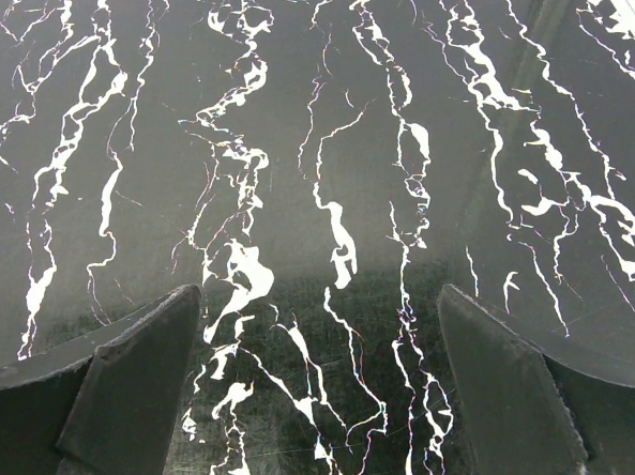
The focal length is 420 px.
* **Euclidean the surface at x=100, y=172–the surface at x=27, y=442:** 10in
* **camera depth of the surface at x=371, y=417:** 7in
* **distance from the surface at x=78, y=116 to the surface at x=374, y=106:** 8in
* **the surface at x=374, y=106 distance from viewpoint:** 11in
